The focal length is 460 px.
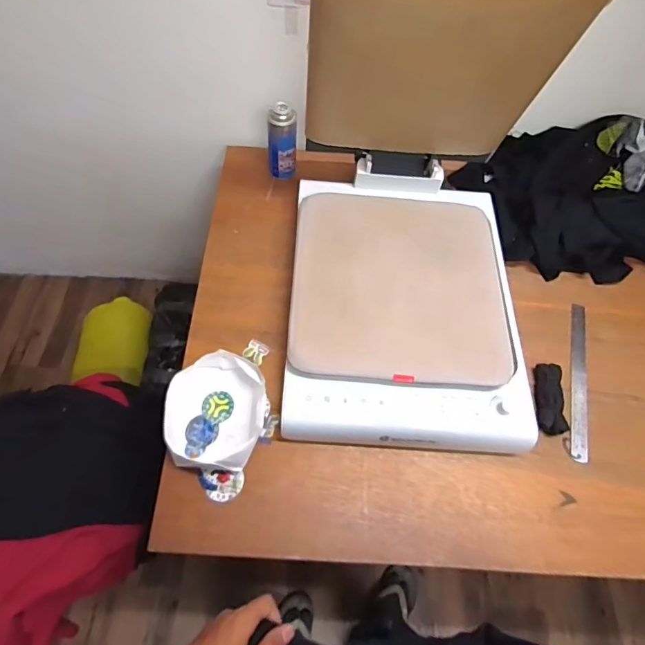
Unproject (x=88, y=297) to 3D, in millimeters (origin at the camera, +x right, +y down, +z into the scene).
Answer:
(-902, -97, 1724)

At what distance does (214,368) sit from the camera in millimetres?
837

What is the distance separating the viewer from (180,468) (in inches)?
30.15

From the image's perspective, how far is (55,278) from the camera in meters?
1.78

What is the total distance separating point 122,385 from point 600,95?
1291mm

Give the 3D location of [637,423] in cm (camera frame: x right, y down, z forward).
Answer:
(58.8, 18.7, 89.1)

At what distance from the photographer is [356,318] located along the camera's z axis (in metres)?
0.81

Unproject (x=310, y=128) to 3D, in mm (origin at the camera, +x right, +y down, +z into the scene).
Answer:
(-26, -395, 895)

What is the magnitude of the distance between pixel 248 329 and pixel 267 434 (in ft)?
0.69

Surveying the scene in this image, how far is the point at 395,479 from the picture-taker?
801 mm

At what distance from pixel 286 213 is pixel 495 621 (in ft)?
4.29

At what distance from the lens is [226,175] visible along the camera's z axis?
3.548 ft

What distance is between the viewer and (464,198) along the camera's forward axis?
0.99 m

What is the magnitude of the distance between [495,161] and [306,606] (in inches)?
52.39

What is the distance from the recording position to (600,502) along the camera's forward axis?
0.83m

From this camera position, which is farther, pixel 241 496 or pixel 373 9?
pixel 241 496

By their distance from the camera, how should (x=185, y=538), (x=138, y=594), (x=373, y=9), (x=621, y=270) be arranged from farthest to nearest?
(x=138, y=594), (x=621, y=270), (x=185, y=538), (x=373, y=9)

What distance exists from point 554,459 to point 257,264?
2.196 ft

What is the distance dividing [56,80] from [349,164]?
3.870ft

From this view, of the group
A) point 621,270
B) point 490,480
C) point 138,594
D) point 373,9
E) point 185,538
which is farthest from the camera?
point 138,594

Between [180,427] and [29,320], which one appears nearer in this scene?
[180,427]

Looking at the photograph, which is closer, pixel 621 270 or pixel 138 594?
pixel 621 270

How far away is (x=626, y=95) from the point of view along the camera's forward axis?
3.235ft
